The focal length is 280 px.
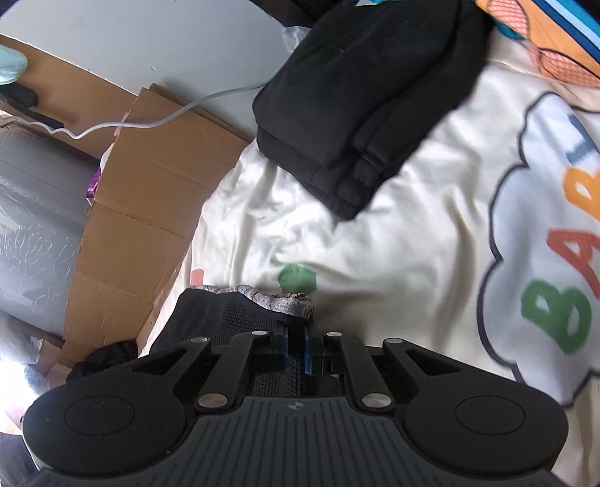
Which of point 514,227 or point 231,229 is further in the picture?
point 231,229

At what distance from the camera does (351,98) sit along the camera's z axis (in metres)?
0.200

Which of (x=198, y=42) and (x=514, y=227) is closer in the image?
(x=514, y=227)

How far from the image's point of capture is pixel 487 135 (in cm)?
13.8

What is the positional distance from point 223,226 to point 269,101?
177 millimetres

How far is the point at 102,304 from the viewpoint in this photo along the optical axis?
1.861 feet

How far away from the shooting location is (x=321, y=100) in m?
0.227

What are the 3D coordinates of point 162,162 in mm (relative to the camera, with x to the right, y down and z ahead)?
(-227, -153, 413)

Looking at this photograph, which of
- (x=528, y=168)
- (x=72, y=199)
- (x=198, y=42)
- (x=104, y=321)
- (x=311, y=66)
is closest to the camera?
(x=528, y=168)

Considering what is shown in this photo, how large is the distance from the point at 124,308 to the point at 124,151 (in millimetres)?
406

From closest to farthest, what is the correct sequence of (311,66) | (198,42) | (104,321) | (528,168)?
(528,168), (311,66), (198,42), (104,321)

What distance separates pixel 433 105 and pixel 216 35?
364 millimetres

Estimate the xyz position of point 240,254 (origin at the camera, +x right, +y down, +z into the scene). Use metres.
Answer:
(-0.062, 0.001, 0.299)

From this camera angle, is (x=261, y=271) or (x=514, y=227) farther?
(x=261, y=271)

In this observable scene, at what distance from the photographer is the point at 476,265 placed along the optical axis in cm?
12.7

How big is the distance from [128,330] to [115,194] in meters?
0.416

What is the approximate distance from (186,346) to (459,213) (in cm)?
15.4

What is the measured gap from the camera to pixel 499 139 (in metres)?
0.130

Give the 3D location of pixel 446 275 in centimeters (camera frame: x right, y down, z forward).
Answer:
(8.2, 1.2, 13.8)

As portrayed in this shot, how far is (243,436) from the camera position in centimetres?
4.5

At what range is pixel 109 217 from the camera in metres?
0.440

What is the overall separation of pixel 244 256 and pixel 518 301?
25.6 cm

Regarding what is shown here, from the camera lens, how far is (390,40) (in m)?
0.184
